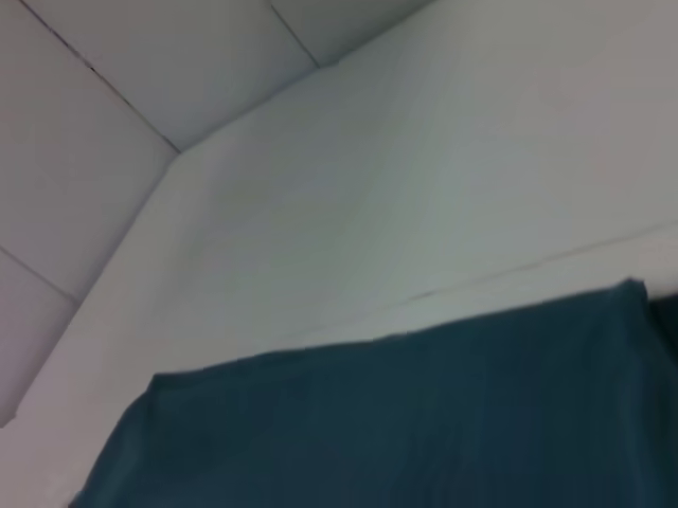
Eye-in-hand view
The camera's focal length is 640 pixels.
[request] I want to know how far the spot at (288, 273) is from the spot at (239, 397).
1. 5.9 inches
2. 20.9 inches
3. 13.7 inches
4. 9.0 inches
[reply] 1
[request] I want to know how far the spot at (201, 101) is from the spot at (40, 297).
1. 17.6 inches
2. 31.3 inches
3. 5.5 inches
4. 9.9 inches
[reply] 1
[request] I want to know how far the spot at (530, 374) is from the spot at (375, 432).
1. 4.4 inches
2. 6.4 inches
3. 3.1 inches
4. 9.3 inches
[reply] 1
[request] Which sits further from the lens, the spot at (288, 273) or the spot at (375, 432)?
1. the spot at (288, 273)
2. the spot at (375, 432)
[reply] 1
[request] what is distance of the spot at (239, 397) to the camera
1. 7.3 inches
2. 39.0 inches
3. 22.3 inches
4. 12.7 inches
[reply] 3
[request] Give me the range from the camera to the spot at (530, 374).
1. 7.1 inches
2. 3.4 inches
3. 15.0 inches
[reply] 3
